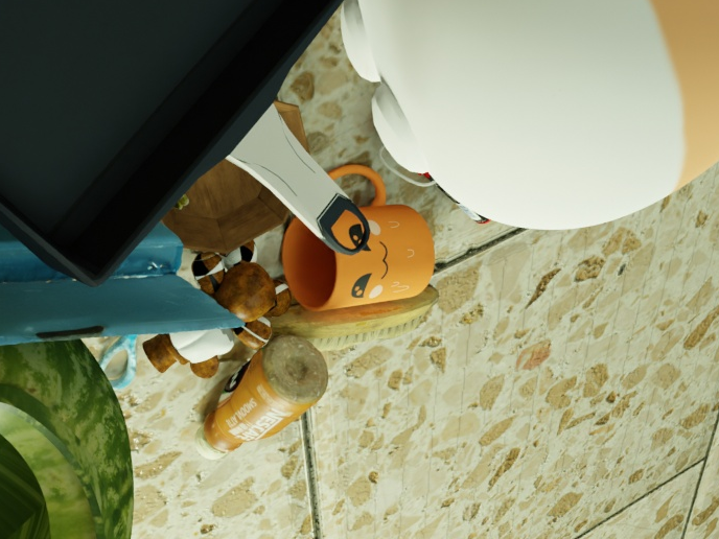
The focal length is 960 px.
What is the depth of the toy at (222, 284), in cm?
72.7
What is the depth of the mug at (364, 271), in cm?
77.1
